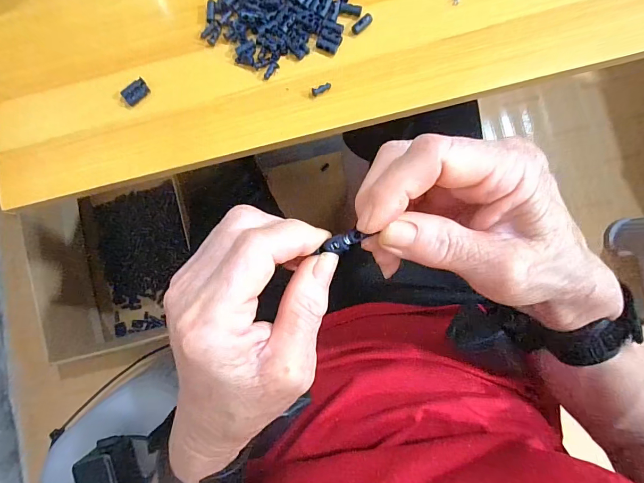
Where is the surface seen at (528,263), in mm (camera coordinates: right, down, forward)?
(87, 9, 159)

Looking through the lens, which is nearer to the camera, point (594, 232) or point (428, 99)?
point (428, 99)

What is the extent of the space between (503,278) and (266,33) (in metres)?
0.28

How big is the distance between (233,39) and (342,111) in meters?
0.12

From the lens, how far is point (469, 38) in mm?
316

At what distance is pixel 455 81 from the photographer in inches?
12.32

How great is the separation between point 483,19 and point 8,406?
1.08 metres

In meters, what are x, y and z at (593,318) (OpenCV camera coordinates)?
(0.152, 0.043, 0.212)

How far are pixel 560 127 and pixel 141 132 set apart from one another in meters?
0.85

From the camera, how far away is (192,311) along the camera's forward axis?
0.464 ft

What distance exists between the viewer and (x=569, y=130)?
804 mm

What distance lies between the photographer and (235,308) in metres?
0.14

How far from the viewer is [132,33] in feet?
1.09

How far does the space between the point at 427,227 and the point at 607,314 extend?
0.422ft

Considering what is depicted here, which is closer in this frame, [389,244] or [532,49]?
[389,244]

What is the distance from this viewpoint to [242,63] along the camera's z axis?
1.046ft

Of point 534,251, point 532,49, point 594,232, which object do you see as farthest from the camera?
point 594,232

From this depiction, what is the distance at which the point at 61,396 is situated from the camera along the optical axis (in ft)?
2.63

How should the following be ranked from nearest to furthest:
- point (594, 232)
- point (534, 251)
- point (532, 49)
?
1. point (534, 251)
2. point (532, 49)
3. point (594, 232)

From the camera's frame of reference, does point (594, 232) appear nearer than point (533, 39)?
No

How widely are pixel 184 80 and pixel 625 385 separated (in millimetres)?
402

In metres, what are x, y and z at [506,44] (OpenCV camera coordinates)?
(0.153, -0.165, 0.313)

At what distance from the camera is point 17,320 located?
2.590 ft
